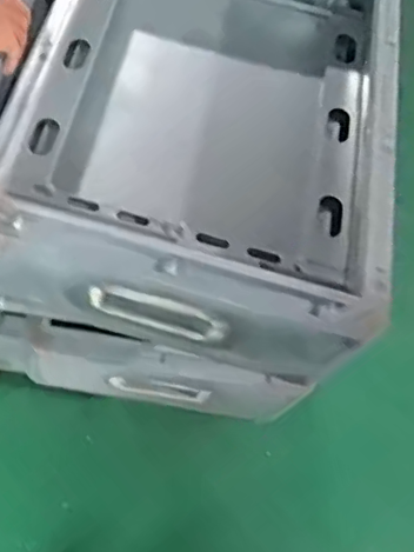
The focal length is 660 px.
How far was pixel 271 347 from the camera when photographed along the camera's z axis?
68.9 centimetres

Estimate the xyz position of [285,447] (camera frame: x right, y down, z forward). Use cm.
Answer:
(15.0, 34.3, 142.1)

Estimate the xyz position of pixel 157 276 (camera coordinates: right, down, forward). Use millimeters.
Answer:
(-49, -1, 625)

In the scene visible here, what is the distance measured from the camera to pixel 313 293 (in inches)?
24.97

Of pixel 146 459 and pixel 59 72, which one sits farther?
pixel 146 459

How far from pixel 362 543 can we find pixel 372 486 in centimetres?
11.2

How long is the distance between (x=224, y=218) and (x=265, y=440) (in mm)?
747

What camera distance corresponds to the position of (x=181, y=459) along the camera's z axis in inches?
53.23

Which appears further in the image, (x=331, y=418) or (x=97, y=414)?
(x=331, y=418)

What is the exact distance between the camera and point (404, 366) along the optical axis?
1.490 metres

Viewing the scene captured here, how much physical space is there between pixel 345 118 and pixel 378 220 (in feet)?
0.885

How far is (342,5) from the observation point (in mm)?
1040

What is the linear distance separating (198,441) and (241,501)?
15.1 cm

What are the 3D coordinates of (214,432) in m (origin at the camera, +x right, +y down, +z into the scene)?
(0.008, 0.311, 1.383)

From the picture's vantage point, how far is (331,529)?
1.459m

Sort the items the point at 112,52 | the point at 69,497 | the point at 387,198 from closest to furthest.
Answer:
the point at 387,198 < the point at 112,52 < the point at 69,497

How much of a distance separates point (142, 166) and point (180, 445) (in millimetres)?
718

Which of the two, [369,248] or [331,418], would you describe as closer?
[369,248]

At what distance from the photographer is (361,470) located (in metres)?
1.486

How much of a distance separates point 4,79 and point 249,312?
367 millimetres

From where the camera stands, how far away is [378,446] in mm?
1497

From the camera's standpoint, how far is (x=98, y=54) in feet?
2.922

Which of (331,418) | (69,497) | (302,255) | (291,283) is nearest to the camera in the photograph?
(291,283)
